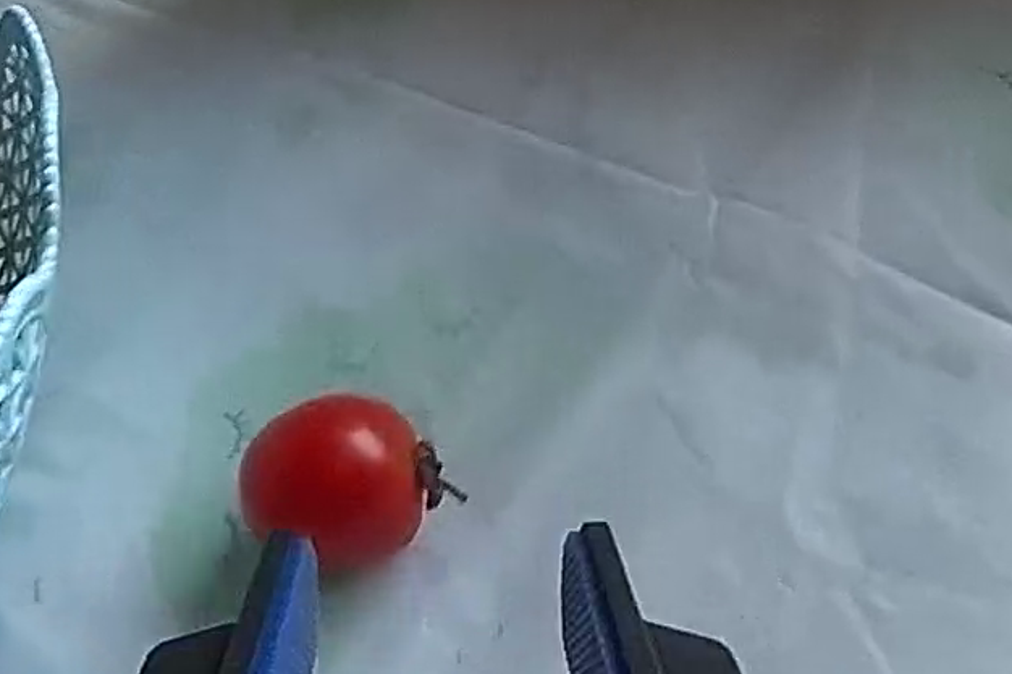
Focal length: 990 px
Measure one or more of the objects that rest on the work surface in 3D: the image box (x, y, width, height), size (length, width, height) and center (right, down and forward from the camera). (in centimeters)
red tomato: [238, 394, 224, 177]; [3.0, 2.1, 2.4]; [-2.5, 2.5, 15.2] cm

